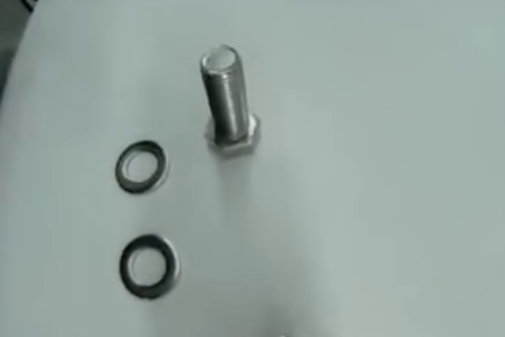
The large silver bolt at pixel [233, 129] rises 6.7 centimetres from the tabletop.
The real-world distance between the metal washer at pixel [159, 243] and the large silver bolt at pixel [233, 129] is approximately 7.5 centimetres.
